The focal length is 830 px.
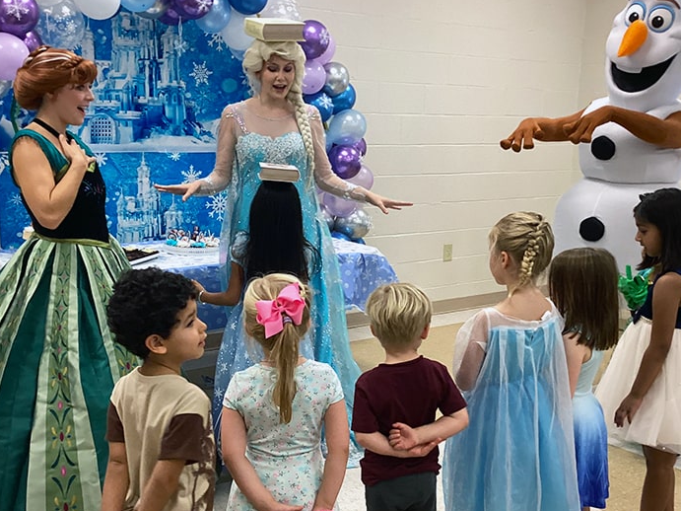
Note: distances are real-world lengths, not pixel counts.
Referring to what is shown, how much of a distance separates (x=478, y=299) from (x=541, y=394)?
13.1 feet

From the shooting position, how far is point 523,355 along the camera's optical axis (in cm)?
213

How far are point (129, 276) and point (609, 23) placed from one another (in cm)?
557

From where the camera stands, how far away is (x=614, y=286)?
227 cm

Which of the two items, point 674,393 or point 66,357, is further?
point 674,393

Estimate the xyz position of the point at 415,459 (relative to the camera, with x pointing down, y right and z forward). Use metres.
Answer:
(0.47, 0.17, 1.89)

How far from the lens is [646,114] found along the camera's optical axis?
388cm

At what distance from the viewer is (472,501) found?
2193 mm

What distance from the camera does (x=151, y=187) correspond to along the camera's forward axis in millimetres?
4131

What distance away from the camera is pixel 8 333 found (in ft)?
7.95

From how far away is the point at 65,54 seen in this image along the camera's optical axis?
239 centimetres

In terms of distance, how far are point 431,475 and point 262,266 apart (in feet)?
3.79

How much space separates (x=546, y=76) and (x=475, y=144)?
0.91 m

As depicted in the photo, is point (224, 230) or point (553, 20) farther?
point (553, 20)

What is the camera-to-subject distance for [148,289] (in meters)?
1.50

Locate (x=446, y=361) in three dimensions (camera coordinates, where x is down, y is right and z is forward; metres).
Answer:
(0.59, 0.59, 4.62)

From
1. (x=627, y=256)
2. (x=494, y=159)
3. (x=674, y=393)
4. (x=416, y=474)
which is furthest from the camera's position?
(x=494, y=159)

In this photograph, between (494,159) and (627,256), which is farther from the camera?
(494,159)

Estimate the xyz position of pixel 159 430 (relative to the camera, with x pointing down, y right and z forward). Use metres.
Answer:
(0.32, -0.33, 1.48)

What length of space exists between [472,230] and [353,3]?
6.14 ft

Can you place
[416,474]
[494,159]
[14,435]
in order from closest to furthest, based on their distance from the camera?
[416,474] → [14,435] → [494,159]

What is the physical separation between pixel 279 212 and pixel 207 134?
1646 millimetres

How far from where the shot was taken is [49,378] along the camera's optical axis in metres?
2.41
